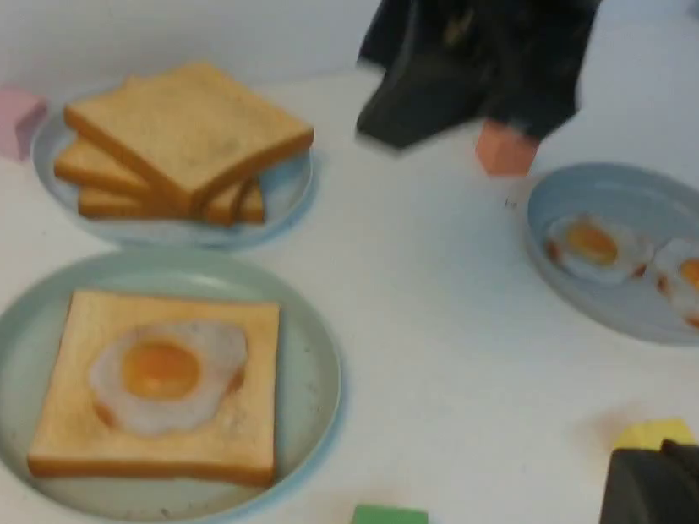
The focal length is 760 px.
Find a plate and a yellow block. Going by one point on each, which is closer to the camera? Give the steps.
Plate: at (197, 273), depth ~ 48.4 cm
Yellow block: at (647, 433), depth ~ 42.6 cm
Comparison: 42.6 < 48.4
Closer: yellow block
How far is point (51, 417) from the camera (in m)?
0.376
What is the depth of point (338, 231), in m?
0.552
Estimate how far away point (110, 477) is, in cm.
38.4
